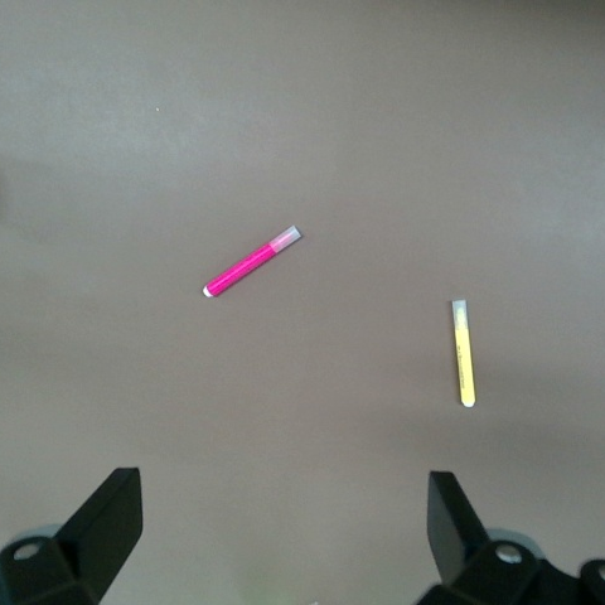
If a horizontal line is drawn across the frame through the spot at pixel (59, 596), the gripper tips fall above it.
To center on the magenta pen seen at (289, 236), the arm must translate left.
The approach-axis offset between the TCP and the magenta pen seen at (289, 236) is 42.5 centimeters.
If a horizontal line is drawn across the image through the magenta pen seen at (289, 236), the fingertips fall below it.
